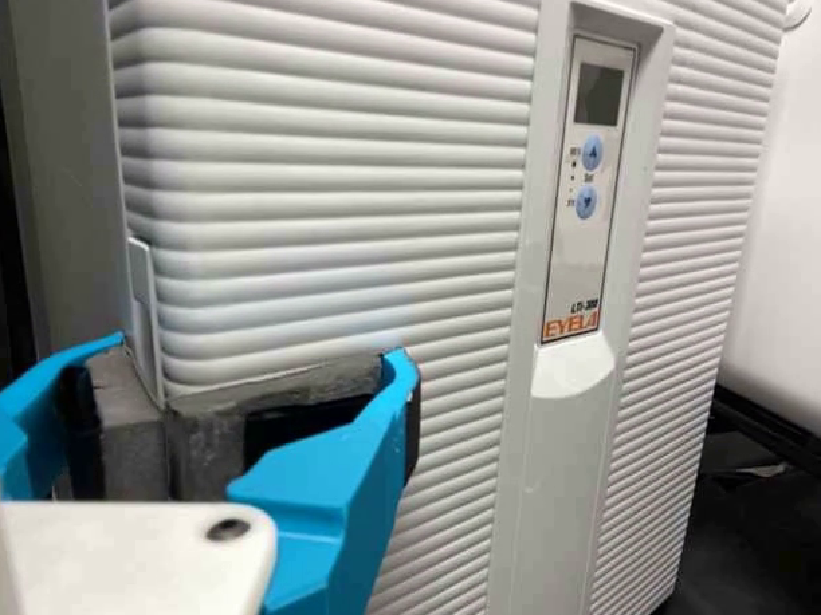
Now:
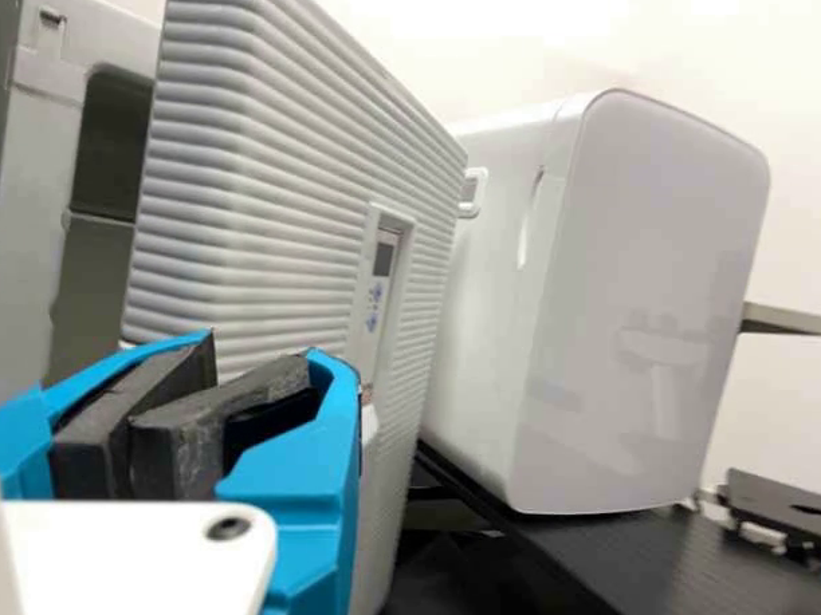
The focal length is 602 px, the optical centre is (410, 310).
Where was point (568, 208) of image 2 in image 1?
out of view
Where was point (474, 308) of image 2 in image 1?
[808, 174]
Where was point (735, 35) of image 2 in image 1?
out of view
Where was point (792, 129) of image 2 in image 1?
out of view
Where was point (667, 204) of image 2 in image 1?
out of view
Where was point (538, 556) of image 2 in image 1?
out of view
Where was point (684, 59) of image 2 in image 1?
out of view
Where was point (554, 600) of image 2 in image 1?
out of view
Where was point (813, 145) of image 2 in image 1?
out of view
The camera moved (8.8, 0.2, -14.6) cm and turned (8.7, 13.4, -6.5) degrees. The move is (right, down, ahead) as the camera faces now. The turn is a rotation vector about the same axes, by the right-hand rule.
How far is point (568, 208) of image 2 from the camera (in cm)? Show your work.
Same point in image 1: out of view, so can't triangulate
Depth by eye ≈ 45.7 cm
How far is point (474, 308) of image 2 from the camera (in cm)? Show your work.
Same point in image 1: (808, 174)
Lens distortion: small
Corrected for the turn = (808, 174) rotated by (-8.7, -13.4, 6.5) degrees = (632, 310)
Parallax in x = 632 - 474 = 158 px
Pixels from centre = 632 - 410 = 222 px
Depth = (focal length * move right - pixels from centre * move ahead) / parallax = (602 * 8.8 - 222 * (-14.6)) / 158 = (5297.6 - (-3241.2)) / 158 = 8538.8 / 158 = 54.0 cm
